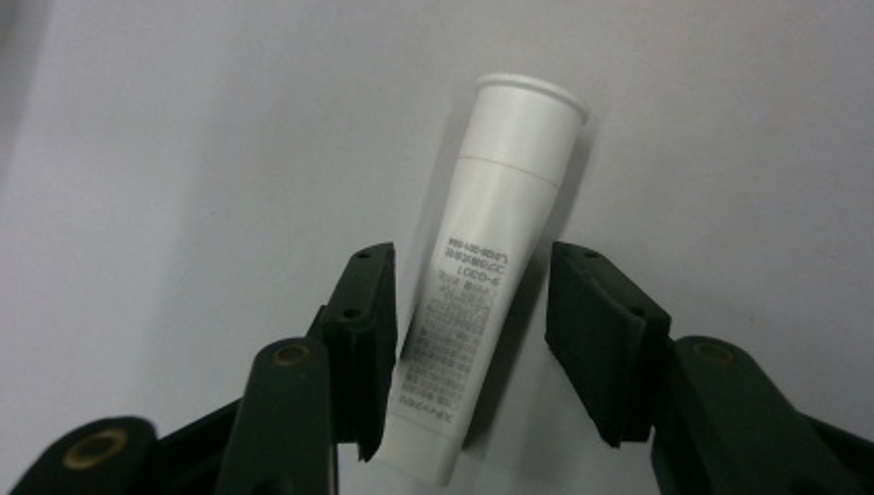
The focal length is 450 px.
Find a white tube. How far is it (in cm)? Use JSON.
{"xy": [485, 256], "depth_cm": 9.4}
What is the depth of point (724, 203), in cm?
10.4
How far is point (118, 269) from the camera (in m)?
0.143
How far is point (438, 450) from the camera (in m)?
0.097
